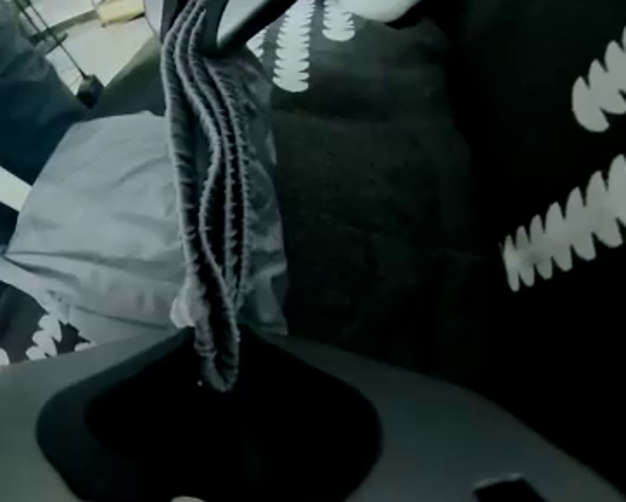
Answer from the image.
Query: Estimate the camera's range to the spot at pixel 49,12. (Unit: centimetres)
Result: 92.0cm.
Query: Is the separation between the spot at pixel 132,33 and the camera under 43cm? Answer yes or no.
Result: No.
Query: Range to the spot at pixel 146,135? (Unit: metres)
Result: 0.231m.
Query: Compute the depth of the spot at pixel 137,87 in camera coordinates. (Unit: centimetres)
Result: 27.6cm.
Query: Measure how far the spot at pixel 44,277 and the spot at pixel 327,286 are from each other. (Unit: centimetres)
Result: 26.2cm.
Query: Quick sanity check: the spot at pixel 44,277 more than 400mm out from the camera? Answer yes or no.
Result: No.
